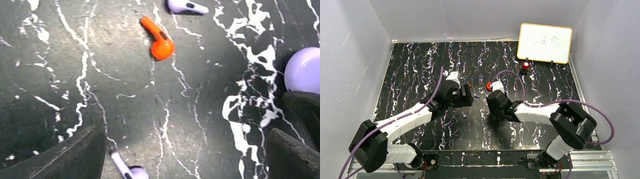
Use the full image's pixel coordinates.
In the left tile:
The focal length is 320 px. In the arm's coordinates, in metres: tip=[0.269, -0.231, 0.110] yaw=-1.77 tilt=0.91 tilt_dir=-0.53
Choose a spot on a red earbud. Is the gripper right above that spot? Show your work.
Red earbud: pixel (159, 38)
Spot straight below the gripper: (136, 115)
Gap right in the picture ~ 0.012 m
Gap up in the picture ~ 0.055 m
Picture right, in the arm's axes = (cos(yaw), sin(yaw)) = (cos(-1.77), sin(-1.77)) = (-0.198, -0.980)
Picture up, in the arm's axes = (-sin(yaw), cos(yaw)) = (0.980, -0.198)
Move = gap right * picture right + gap up * picture up = 0.012 * (-0.198, -0.980) + 0.055 * (0.980, -0.198) = (0.052, -0.023) m
New position = tip + move = (0.269, -0.231) + (0.052, -0.023) = (0.321, -0.254) m
Distance to move = sqrt(0.052**2 + (-0.023)**2) = 0.057 m
Lined up (within 0.02 m)? 0.057 >= 0.02, so no
